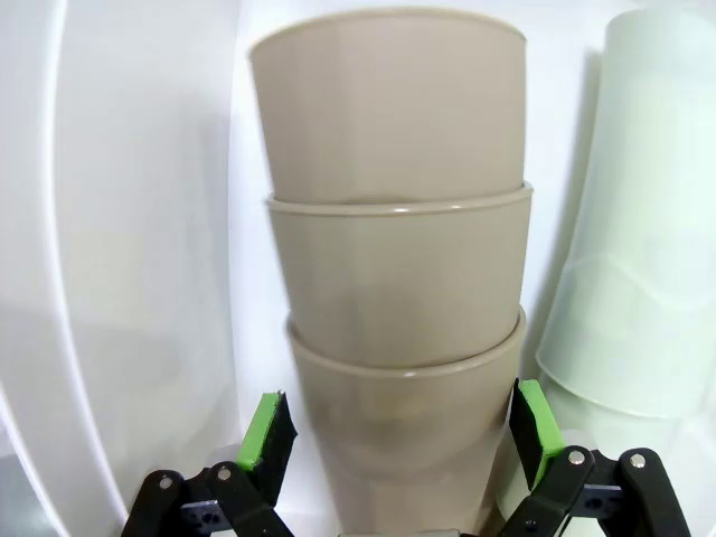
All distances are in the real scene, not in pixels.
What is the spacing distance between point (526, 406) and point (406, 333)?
0.050m

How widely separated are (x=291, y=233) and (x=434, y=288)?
38 millimetres

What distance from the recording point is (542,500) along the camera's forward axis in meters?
0.071

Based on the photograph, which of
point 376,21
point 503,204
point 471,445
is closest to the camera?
point 376,21

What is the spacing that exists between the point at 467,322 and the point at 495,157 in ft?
0.138

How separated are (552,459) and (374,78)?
0.335ft

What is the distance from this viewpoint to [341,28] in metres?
0.074

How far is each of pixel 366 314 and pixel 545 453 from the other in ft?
0.197

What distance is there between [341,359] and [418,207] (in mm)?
47

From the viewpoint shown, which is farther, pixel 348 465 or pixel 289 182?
pixel 348 465

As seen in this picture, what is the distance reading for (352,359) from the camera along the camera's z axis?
4.23 inches

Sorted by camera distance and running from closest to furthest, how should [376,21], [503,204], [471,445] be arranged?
[376,21] < [503,204] < [471,445]

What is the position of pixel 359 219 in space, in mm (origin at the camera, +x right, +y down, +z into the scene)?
(0, -13, 90)

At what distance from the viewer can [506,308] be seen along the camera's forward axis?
0.108 metres

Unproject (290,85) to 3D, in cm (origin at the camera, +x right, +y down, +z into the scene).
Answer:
(-1.6, -4.4, 8.7)

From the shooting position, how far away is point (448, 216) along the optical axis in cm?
8.8

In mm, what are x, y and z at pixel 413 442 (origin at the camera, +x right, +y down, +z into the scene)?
(17, 50, 113)

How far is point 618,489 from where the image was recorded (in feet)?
0.247

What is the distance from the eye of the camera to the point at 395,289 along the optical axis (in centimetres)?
9.5

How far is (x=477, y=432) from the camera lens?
0.119 m

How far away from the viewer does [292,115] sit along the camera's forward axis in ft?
0.295

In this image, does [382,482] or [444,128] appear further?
[382,482]

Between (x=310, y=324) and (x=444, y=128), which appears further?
(x=310, y=324)
